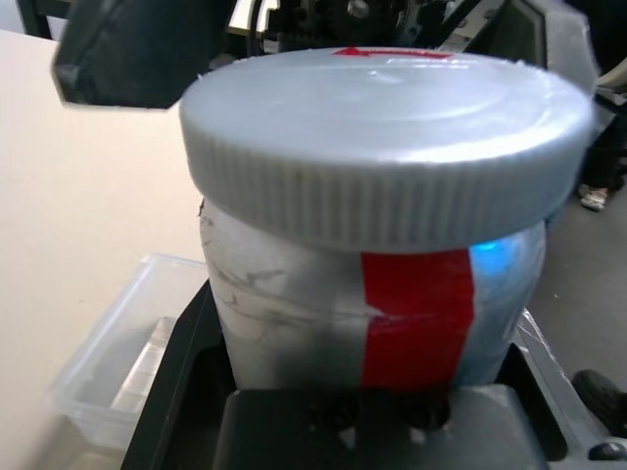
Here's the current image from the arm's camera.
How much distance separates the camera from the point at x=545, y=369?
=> 7.7 centimetres
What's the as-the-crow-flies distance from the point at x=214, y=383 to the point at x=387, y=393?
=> 4.2 centimetres
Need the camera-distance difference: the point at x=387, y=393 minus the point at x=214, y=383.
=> -2.3 centimetres
